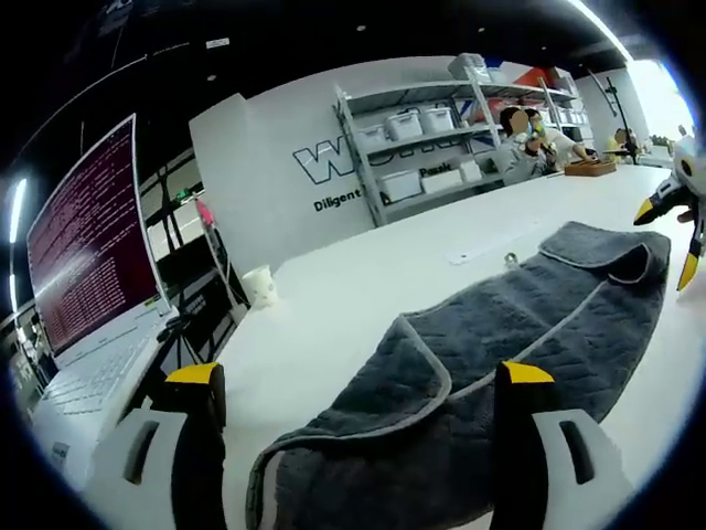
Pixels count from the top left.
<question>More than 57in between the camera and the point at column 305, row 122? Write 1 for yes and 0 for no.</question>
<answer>1</answer>
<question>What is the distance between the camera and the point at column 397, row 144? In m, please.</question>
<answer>About 1.878m</answer>
